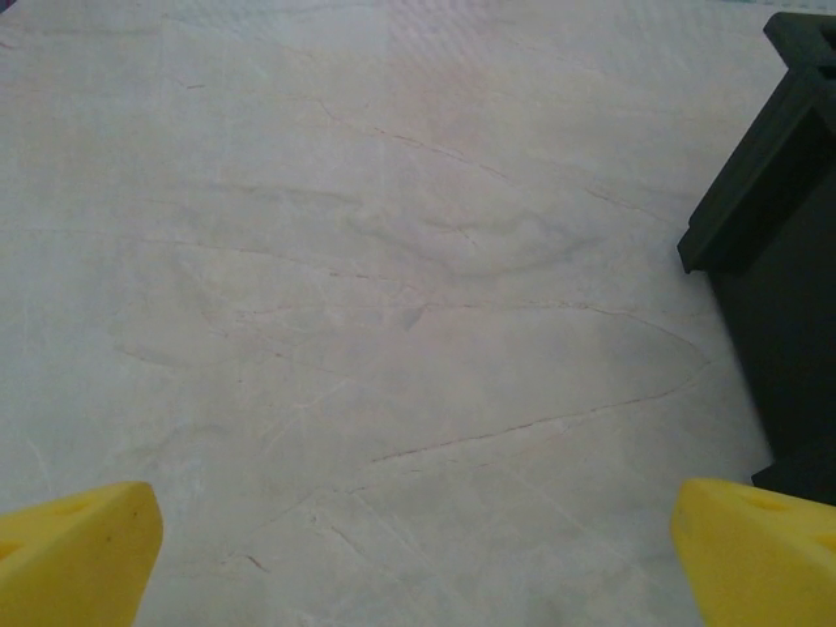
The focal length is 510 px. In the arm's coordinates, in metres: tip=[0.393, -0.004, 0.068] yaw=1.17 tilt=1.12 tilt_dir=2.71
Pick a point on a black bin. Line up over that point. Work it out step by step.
Black bin: at (771, 250)
Where the gripper would land: (402, 571)
Gap right in the image ≈ 0.112 m
Gap up in the image ≈ 0.082 m
Image right, in the arm's axes = (cos(yaw), sin(yaw)) = (cos(1.17), sin(1.17)) = (0.390, 0.921)
Image up, in the arm's axes = (-sin(yaw), cos(yaw)) = (-0.921, 0.390)
Move = gap right * image right + gap up * image up = 0.112 * (0.390, 0.921) + 0.082 * (-0.921, 0.390) = (-0.032, 0.135) m
Goal = tip + move = (0.393, -0.004) + (-0.032, 0.135) = (0.361, 0.131) m
Distance to move = sqrt((-0.032)^2 + 0.135^2) = 0.139 m
Lined up to begin with (within 0.02 m)? 0.139 >= 0.02, so no
